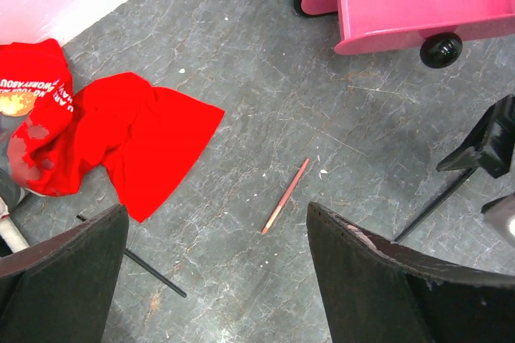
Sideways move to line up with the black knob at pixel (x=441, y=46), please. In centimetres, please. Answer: right by 19.2
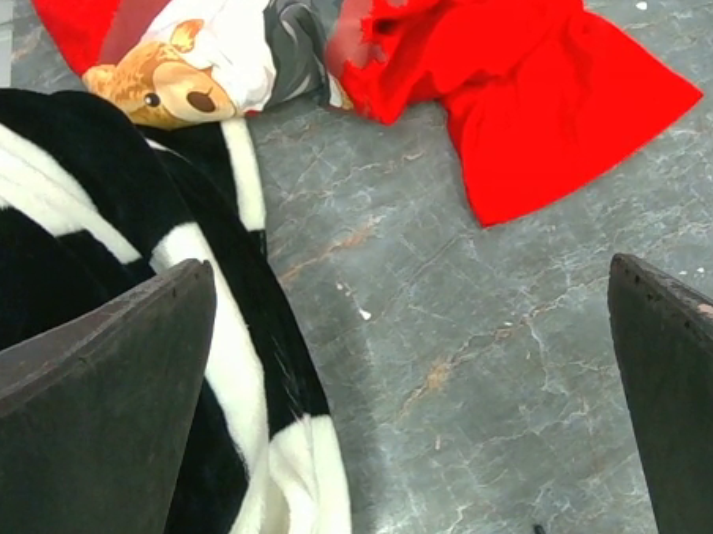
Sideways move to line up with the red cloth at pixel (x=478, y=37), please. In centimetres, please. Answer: right by 4.2
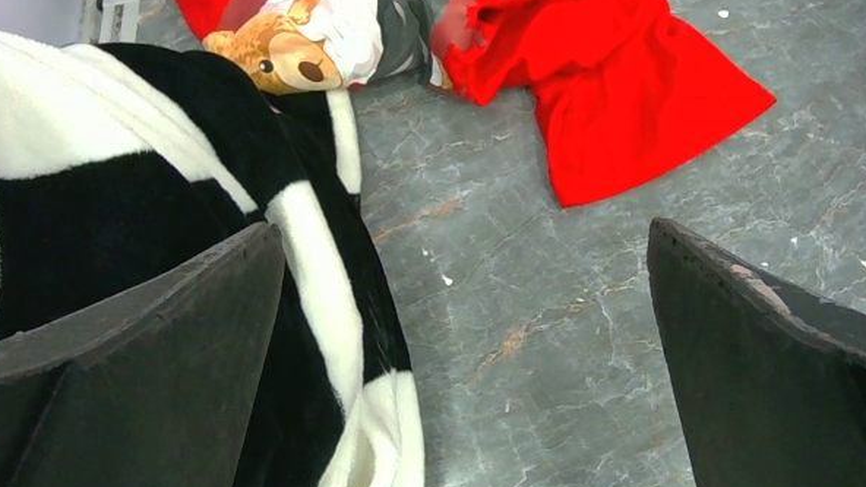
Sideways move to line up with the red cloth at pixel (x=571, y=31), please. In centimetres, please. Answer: right by 7.2
